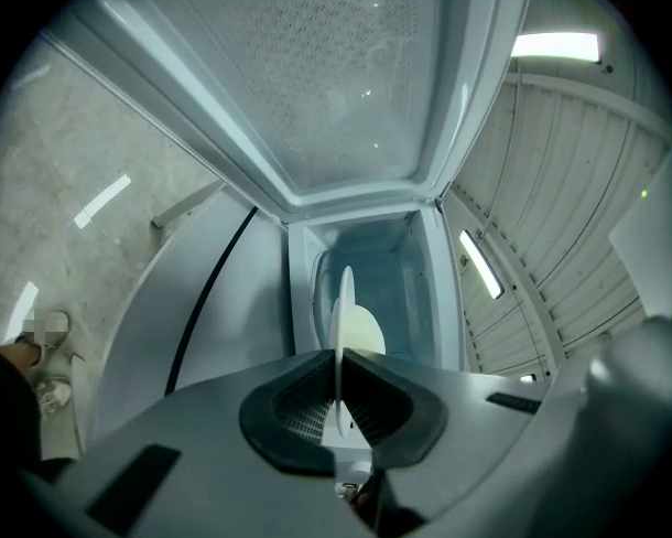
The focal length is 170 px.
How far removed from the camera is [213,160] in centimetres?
11.0

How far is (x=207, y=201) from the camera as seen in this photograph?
0.447 ft

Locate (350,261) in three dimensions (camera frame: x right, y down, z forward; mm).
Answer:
(44, -21, 487)

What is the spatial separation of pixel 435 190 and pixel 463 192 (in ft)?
10.694

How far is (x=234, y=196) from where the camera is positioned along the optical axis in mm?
169

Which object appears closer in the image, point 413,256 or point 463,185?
point 413,256

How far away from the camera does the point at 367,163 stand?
15.4cm

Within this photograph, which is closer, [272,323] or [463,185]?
[272,323]

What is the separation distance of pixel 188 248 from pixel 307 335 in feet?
0.603

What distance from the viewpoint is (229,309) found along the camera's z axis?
14.7cm

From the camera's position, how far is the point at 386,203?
0.216 meters

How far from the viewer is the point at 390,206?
223 millimetres

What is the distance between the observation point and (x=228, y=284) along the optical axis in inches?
5.94

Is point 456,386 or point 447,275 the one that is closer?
point 456,386

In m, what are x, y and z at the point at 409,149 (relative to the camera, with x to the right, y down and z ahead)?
(0.070, -0.115, 0.132)

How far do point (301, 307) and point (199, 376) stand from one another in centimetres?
15.3

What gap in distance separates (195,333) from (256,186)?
152 mm
